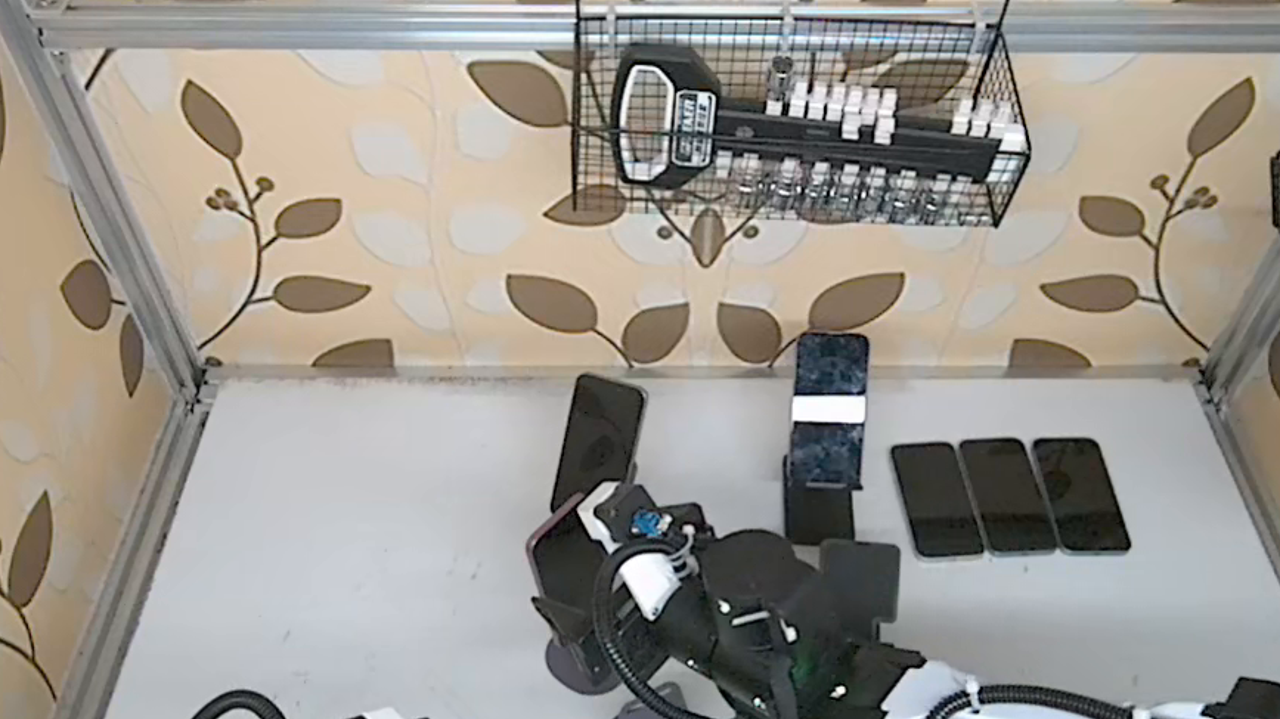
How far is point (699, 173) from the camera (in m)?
0.898
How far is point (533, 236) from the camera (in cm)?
112.7
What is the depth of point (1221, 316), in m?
1.201
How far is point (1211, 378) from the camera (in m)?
1.246
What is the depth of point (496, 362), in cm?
126.0
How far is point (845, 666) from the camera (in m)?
0.682
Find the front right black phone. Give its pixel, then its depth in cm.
(936, 487), 112.9 cm
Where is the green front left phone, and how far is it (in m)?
(1010, 510), 1.105 m
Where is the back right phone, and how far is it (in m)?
(833, 369), 1.030 m
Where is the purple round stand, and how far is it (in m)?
(567, 663), 0.995 m
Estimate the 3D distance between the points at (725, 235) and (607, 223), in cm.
12.3
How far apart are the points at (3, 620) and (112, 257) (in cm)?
39.7
